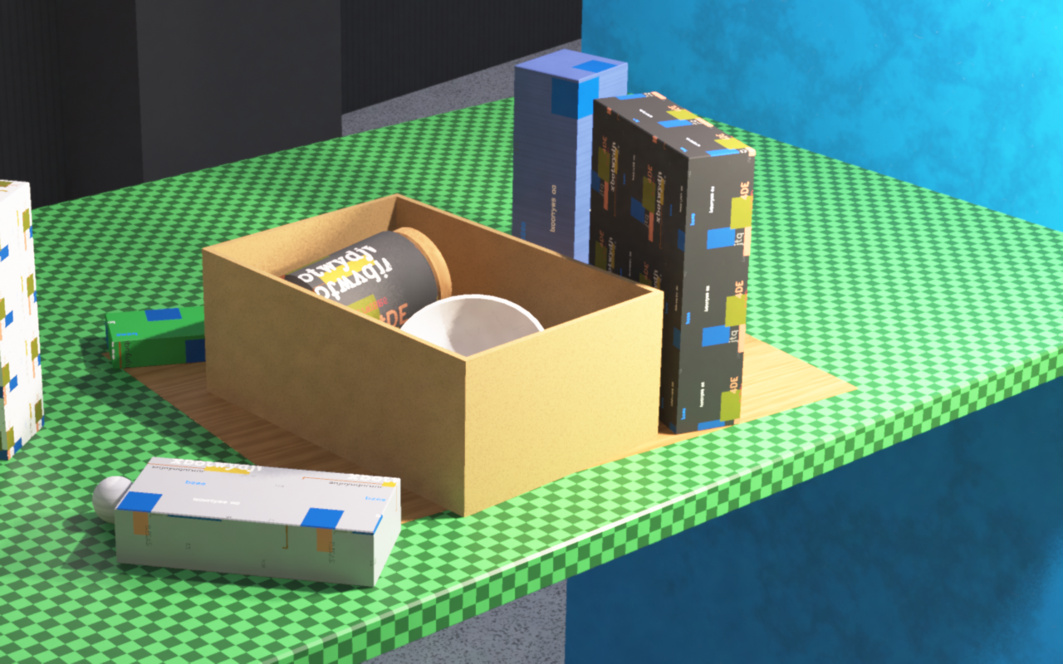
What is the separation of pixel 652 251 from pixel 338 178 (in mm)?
640

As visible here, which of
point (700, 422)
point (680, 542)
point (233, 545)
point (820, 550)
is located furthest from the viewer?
point (680, 542)

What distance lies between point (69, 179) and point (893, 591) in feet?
9.250

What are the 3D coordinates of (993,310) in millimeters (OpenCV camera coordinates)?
(403, -19, 2081)

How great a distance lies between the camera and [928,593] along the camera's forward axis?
251.8 cm

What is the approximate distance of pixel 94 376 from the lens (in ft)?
6.260

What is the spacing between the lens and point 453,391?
1.660 m

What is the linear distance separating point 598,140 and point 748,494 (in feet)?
1.017

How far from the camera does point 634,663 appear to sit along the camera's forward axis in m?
2.920

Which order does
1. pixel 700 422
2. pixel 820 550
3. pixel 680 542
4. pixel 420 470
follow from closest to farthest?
pixel 420 470, pixel 700 422, pixel 820 550, pixel 680 542

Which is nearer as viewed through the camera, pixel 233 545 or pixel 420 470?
pixel 233 545

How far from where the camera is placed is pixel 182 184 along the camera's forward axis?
2354 mm

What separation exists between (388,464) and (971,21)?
864mm

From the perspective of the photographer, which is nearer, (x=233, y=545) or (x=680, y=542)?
(x=233, y=545)

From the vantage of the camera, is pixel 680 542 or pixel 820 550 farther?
pixel 680 542

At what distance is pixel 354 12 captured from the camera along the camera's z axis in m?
5.528

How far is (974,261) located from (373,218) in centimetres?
59.0

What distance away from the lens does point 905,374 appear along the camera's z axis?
194.3cm

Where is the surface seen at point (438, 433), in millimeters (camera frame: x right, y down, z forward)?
(-66, 72, 1684)

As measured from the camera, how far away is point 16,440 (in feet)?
5.804

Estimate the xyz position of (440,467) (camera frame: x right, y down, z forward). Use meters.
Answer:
(-0.065, 0.096, 1.692)

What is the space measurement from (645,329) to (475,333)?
0.138 metres

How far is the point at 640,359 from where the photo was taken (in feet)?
5.825
